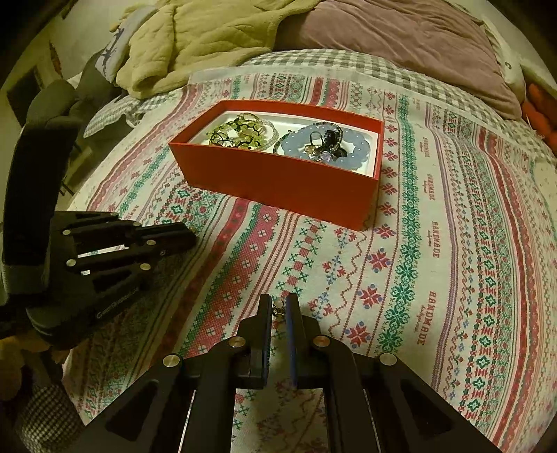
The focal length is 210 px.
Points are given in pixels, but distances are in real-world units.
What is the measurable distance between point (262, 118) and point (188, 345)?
0.730ft

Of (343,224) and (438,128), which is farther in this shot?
(438,128)

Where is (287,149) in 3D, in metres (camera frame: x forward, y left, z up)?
(0.167, -0.007, 0.080)

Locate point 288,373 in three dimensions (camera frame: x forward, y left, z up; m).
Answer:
(0.117, -0.006, -0.080)

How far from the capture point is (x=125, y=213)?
8.31 inches

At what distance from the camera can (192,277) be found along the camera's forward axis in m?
0.160

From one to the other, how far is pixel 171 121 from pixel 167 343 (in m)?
0.412

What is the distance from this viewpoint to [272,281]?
154 millimetres

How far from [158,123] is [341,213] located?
0.432m

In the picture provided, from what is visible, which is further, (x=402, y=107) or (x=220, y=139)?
(x=402, y=107)

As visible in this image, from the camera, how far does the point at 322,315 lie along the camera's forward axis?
139 mm

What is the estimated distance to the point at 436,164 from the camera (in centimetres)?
19.3

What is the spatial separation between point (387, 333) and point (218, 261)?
13.8cm

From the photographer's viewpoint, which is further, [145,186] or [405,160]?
[145,186]

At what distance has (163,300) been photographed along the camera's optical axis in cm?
15.2

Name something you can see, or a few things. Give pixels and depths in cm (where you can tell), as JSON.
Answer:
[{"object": "mauve pillow", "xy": [400, 38]}, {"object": "box", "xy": [278, 181], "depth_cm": 15.6}, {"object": "embroidered cloth", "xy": [400, 261], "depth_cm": 14.6}, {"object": "pale bead", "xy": [278, 309]}]

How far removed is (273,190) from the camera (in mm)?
166

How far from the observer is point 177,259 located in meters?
0.170
